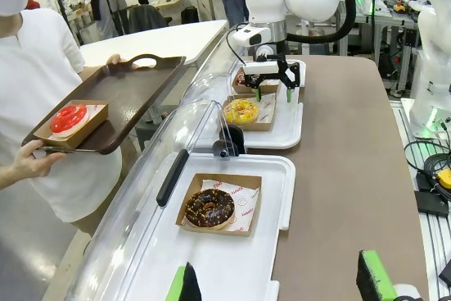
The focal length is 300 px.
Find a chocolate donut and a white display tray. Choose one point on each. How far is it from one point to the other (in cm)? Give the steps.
Chocolate donut: pixel (210, 208), depth ≈ 54.7 cm
White display tray: pixel (233, 266), depth ≈ 48.0 cm
Gap in the image plane ≈ 10.1 cm
Depth gap = 54.7 − 48.0 = 6.7 cm
Straight-line distance = √(gap in the image plane² + depth gap²) = √(10.1² + 6.7²) = 12.1 cm
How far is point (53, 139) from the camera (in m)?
0.451
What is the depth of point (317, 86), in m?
0.861
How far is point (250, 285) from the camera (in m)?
0.452
